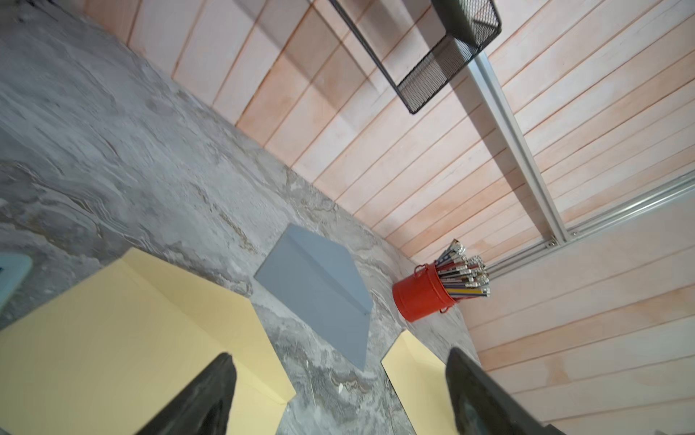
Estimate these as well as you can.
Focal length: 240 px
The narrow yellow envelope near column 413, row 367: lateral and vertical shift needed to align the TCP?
right 139 millimetres, down 355 millimetres
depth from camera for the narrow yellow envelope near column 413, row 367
466 millimetres
